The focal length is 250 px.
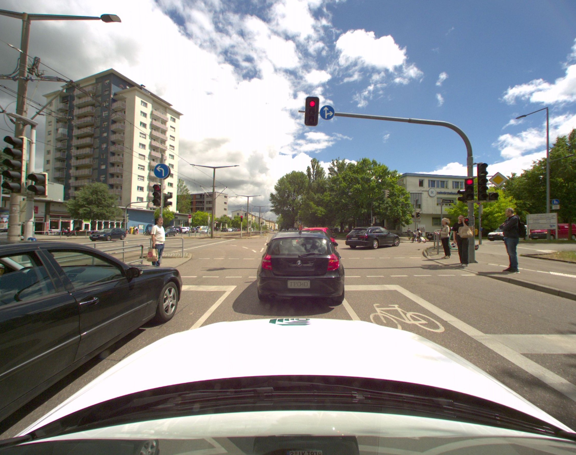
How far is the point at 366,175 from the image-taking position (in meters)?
41.6

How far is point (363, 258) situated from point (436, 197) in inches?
1527

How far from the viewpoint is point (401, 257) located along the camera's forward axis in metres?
11.3

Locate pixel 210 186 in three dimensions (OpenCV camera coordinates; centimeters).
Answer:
(-1047, -545, 3346)

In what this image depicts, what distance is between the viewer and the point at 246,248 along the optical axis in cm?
1715

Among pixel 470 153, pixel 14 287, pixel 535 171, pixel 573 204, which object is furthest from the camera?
pixel 535 171

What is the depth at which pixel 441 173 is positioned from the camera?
42700 millimetres

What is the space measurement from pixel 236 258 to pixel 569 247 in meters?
18.9

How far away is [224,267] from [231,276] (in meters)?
1.75

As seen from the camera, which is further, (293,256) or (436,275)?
(436,275)

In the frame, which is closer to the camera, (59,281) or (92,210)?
(59,281)

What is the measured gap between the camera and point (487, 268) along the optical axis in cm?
812

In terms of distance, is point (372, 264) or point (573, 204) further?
point (573, 204)

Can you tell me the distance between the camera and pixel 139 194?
63.3 meters

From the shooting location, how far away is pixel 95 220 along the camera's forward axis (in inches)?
1826

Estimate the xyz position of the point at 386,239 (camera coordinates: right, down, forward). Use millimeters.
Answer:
(6634, 831, 16885)

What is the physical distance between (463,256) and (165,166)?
11.4 metres

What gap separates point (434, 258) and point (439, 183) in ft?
136

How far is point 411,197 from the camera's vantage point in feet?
121

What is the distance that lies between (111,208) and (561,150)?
58.2m

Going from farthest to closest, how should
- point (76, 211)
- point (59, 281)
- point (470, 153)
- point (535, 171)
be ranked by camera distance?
point (76, 211) → point (535, 171) → point (470, 153) → point (59, 281)

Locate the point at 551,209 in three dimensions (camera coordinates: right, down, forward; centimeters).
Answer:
(2072, -142, 1974)

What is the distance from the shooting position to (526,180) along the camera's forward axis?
19792mm
